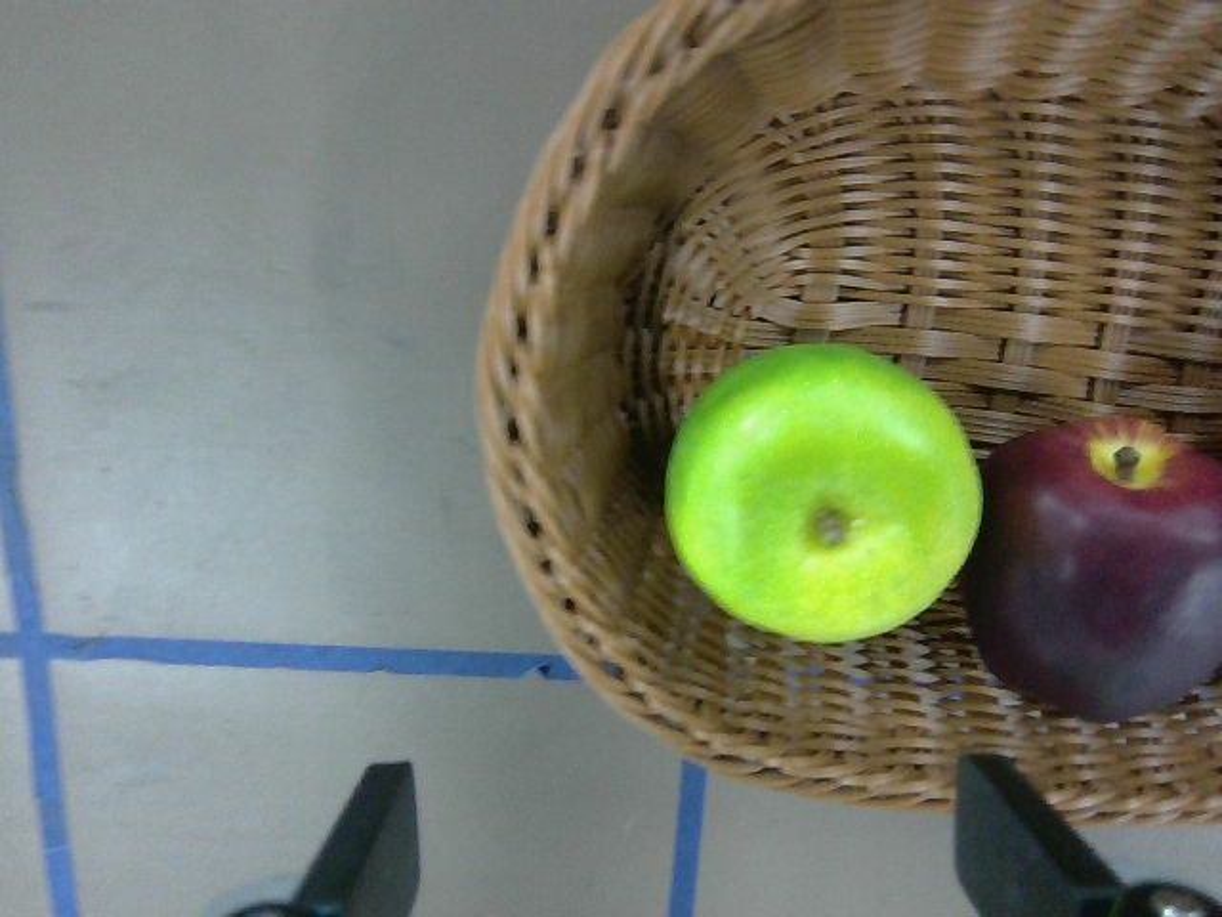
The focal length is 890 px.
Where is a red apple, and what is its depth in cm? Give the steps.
Pixel: (1093, 574)
Endpoints: (1092, 421), (1092, 719)
Span in the image = 719 - 421 = 298 px
True span ≈ 8.9 cm
Distance from the camera = focal length * true span / span in the image = 890 * 8.9 / 298 = 26.6 cm
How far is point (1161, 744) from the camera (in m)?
0.293
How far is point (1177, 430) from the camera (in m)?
0.302
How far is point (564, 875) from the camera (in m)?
0.344
